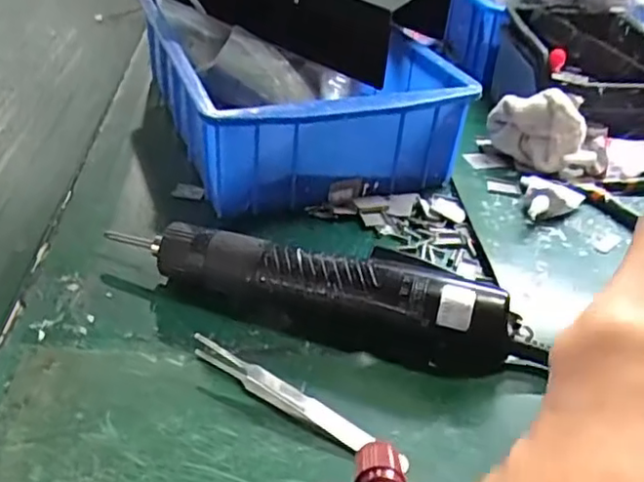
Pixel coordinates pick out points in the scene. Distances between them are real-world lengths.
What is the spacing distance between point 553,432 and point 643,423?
20 millimetres

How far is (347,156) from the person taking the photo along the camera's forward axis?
16.75 inches

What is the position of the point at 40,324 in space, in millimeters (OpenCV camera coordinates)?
(-151, 45, 336)

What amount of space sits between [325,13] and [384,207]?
14.6cm

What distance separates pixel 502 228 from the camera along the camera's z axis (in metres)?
0.43

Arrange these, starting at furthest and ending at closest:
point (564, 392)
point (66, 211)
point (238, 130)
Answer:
point (66, 211), point (238, 130), point (564, 392)

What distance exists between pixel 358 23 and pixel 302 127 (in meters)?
0.10

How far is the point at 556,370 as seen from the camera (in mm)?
165

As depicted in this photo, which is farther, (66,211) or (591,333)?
(66,211)

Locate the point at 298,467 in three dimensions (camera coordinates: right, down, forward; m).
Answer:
(-0.011, 0.099, 0.280)

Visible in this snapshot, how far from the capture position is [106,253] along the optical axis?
38.5cm

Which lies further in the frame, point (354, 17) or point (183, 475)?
point (354, 17)

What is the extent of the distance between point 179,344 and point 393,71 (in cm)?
26.7

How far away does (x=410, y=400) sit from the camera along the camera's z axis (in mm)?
315

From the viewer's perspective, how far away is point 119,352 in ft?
1.06

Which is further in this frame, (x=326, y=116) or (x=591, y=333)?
(x=326, y=116)

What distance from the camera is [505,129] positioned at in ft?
1.63

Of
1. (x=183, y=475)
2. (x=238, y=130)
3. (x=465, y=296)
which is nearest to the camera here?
(x=183, y=475)

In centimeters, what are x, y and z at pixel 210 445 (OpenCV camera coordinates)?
(-5.0, 9.2, 28.6)

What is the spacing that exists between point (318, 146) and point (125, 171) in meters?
0.15

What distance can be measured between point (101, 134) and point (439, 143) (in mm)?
276

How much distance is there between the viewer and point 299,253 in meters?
0.34

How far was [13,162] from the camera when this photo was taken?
0.48m
